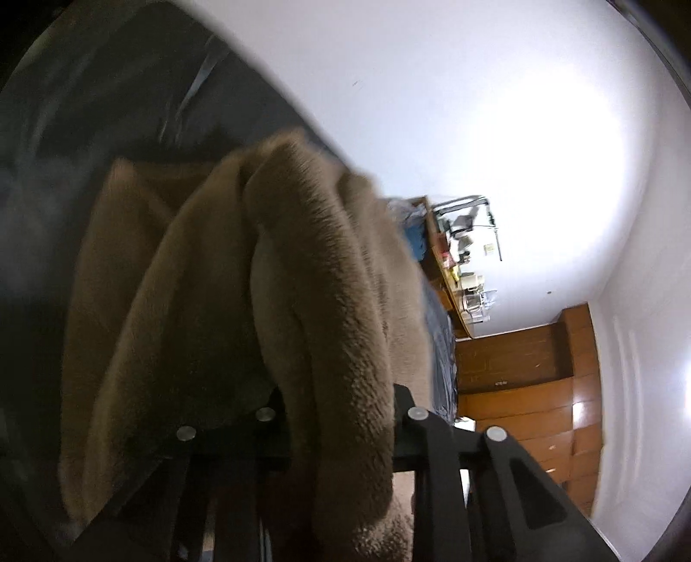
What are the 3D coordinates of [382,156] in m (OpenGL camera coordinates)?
(0.287, 0.897, -1.554)

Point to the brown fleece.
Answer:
(302, 302)

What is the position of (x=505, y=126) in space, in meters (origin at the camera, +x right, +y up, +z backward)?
(1.061, 1.053, -1.156)

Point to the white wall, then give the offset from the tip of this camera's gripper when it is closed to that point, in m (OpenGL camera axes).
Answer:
[539,143], offset (1.375, 1.045, -1.029)

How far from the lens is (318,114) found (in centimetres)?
131.1

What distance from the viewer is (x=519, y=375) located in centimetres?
354.3

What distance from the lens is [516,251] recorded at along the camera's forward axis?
218.5cm

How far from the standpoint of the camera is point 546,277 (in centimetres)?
249.0

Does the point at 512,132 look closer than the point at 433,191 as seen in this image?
Yes

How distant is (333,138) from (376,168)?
1.226 feet

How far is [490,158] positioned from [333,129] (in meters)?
1.09

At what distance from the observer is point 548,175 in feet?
4.45

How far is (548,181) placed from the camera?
1.40 metres

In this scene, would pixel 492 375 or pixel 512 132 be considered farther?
pixel 492 375

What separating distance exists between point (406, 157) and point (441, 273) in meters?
0.87

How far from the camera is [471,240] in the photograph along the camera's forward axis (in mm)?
2104

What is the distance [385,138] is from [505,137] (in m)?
0.83

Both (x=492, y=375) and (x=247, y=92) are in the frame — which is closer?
(x=247, y=92)

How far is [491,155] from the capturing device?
138.3cm
